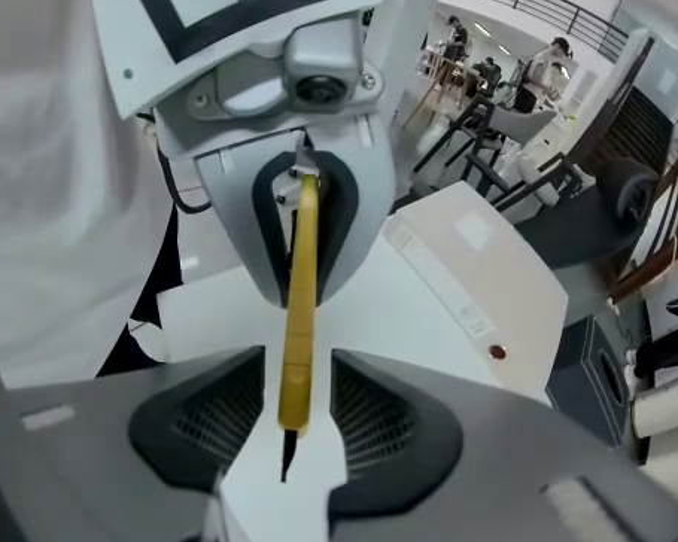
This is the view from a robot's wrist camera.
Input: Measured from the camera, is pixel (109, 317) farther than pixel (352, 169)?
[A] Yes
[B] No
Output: A
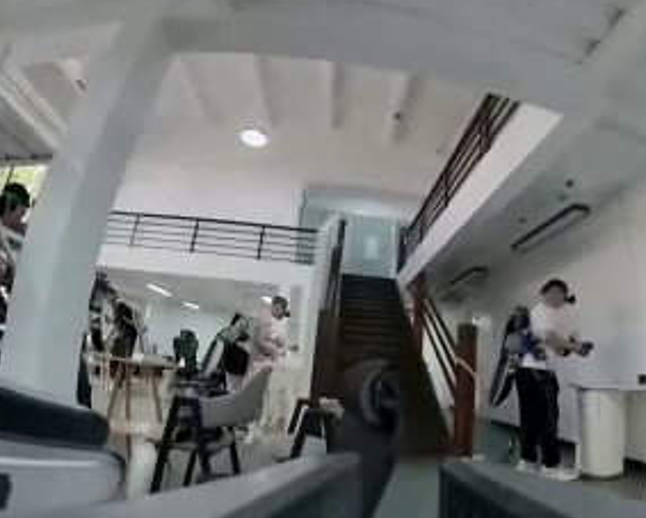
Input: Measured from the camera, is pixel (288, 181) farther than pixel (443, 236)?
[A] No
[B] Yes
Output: B
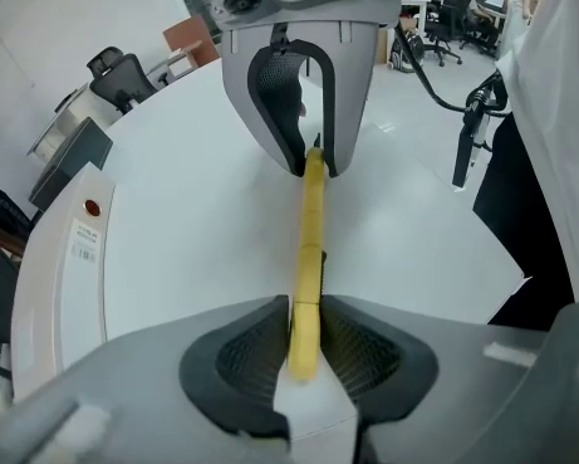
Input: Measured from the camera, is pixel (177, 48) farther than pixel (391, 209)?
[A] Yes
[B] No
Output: A
